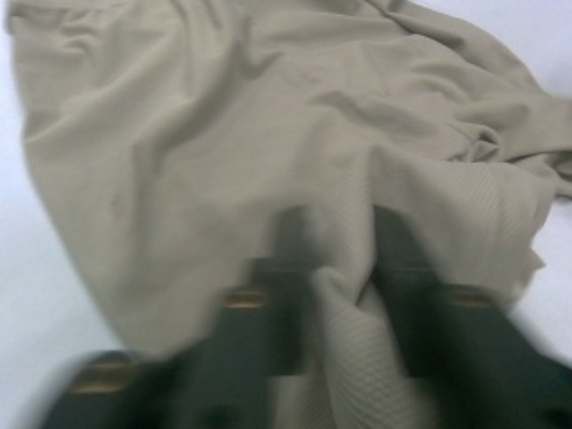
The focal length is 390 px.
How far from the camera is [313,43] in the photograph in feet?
0.84

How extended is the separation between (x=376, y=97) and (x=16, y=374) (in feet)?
0.68

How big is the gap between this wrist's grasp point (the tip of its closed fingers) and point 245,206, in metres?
0.07

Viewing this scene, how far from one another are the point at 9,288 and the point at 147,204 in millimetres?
60

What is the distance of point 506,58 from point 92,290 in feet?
0.96

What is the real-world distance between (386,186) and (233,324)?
0.278 feet

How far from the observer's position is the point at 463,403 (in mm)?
56

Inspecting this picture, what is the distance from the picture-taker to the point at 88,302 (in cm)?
14.7

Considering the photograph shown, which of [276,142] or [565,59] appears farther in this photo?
[565,59]

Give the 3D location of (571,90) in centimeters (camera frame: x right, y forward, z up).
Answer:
(20.7, 27.3, 9.0)

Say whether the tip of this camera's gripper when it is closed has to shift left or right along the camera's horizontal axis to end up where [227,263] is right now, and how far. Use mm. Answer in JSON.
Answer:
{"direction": "left", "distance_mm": 36}

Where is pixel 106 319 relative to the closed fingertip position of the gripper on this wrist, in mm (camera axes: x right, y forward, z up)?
(-77, 26, -30)

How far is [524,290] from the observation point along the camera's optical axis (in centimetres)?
17.2

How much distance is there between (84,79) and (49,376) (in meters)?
0.15

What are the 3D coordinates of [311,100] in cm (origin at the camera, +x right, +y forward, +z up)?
(1.5, 22.1, 6.5)

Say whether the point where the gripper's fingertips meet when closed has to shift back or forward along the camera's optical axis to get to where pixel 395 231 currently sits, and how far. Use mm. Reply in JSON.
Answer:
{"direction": "back", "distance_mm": 25}

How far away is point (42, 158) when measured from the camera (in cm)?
18.4

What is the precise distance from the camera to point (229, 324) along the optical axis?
6.5cm

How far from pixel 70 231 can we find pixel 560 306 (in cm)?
21.6

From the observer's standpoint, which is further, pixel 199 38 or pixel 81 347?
pixel 199 38

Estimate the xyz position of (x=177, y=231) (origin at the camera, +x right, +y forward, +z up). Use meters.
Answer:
(-0.046, 0.166, -0.007)

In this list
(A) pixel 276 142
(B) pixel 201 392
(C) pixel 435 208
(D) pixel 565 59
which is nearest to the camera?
(B) pixel 201 392

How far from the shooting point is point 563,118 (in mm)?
233

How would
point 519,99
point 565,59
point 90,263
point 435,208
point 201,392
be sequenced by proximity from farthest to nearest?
point 565,59 > point 519,99 > point 90,263 > point 435,208 > point 201,392

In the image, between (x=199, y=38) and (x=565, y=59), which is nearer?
(x=199, y=38)

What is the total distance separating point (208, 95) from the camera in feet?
0.68

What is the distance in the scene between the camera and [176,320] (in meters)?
0.14
